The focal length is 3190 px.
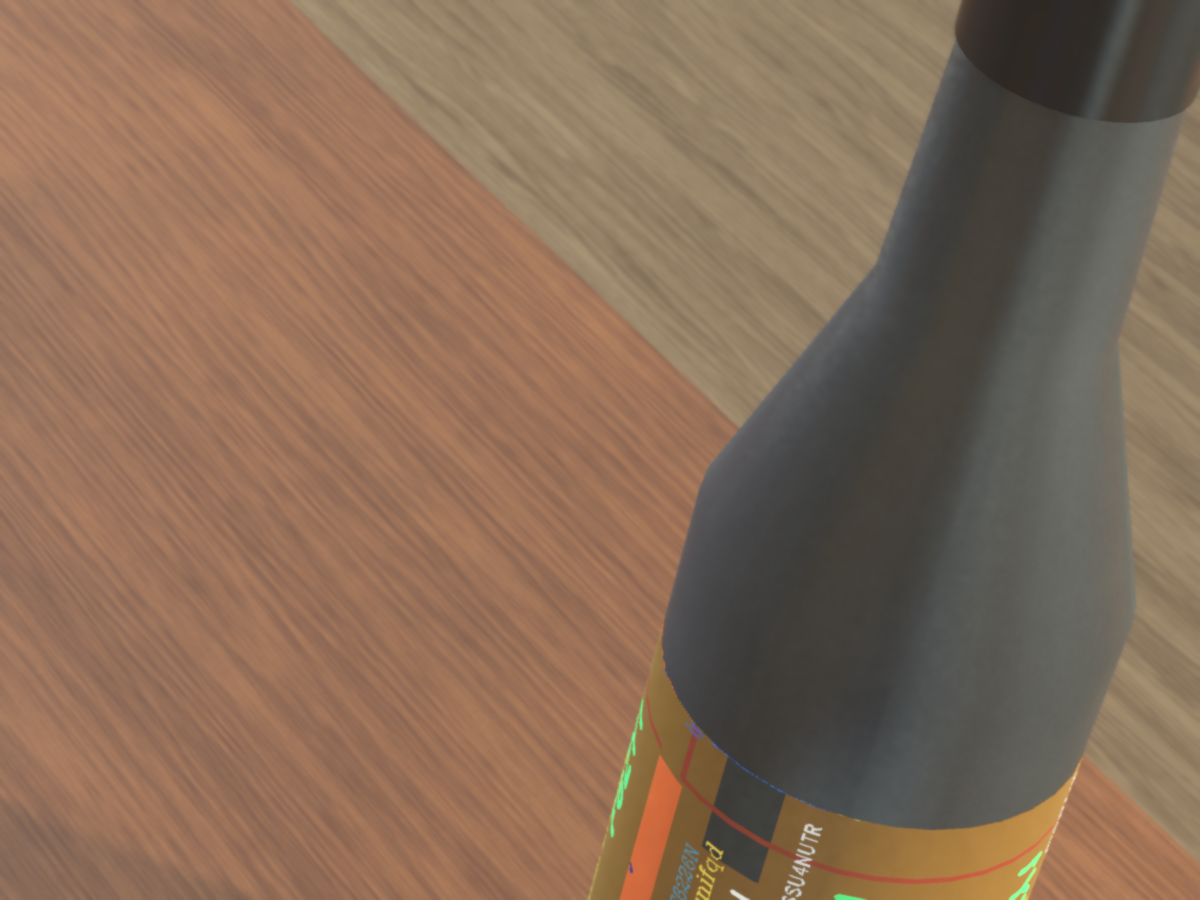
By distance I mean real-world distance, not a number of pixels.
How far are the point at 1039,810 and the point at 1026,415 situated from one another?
6.2cm

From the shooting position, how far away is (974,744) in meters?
0.41

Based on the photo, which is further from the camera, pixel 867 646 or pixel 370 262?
pixel 370 262

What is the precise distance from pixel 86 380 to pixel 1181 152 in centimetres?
166.5

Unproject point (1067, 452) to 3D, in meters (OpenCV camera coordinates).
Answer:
(0.058, 0.000, 0.394)

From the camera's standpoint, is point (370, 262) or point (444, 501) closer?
point (444, 501)

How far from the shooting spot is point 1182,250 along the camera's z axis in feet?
6.94

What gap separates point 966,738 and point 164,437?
27.1cm

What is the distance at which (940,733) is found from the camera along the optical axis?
15.89 inches

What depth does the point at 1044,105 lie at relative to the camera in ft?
1.21

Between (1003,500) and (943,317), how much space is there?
0.03m

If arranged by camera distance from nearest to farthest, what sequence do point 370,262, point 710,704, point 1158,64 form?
point 1158,64, point 710,704, point 370,262

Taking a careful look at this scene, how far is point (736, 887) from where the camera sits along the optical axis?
1.398 ft

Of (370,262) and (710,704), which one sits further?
(370,262)

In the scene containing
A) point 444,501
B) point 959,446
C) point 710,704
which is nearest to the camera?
point 959,446

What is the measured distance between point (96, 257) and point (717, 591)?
304mm

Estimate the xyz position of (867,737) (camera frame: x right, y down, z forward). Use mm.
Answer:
(34, 37, 405)

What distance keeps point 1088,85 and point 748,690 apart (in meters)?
0.09

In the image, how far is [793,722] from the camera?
0.41 m

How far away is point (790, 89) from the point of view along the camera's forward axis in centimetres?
218.5

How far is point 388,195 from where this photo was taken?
72.5 cm

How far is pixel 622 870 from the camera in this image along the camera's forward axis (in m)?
0.45

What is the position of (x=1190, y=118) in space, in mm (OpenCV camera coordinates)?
(420, -236, 2263)
